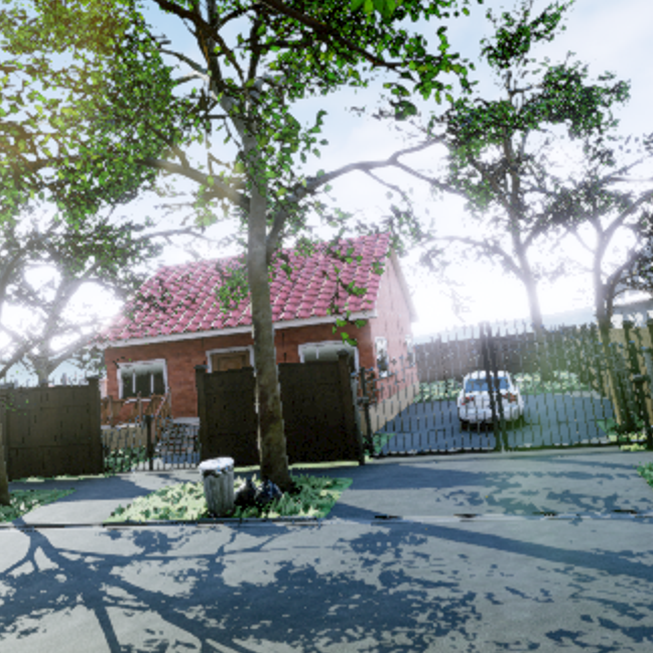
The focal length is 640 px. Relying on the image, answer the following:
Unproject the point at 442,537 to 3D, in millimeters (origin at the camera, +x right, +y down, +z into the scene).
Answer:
(1649, 2980, 9986)

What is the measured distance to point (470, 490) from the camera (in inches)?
486

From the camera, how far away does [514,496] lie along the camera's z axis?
11.7 meters

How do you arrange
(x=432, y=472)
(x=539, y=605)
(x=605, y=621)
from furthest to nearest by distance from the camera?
(x=432, y=472) > (x=539, y=605) > (x=605, y=621)

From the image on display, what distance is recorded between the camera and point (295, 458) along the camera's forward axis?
16109 mm

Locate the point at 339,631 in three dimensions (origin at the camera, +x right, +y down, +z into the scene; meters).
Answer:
(0.10, 3.06, 7.09)

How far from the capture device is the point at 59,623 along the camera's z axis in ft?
26.1

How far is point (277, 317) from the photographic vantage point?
2169cm

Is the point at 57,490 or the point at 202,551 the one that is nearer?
the point at 202,551

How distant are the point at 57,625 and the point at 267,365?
6509 mm

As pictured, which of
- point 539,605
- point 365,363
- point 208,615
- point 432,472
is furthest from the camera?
point 365,363

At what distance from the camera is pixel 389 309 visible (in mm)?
25549

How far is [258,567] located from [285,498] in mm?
3589

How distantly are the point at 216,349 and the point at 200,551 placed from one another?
12.7 metres

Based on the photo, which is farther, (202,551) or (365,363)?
(365,363)

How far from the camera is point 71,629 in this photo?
25.5 ft

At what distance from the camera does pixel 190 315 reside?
76.6 ft

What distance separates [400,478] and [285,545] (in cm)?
408

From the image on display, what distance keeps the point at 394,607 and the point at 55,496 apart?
1076cm

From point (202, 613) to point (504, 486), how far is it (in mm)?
6475

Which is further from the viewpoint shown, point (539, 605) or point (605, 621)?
point (539, 605)

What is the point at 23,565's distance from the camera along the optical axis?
34.5 ft

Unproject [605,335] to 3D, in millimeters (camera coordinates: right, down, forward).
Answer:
(6752, 98, 16246)
